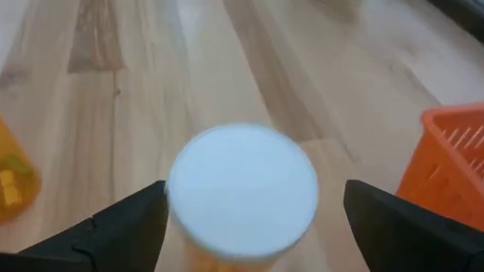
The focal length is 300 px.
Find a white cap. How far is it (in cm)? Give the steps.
Location: (241, 184)
Opposite edges: (168, 191), (316, 191)
Size in pixels = 316 - 168 = 148 px
Physical size: about 4.4 cm
Depth = focal length * physical size / size in pixels = 300 * 4.4 / 148 = 8.9 cm
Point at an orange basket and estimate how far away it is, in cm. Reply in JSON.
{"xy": [475, 133], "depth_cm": 14.1}
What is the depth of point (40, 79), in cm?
20.5
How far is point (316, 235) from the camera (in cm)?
15.0
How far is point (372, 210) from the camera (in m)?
0.088
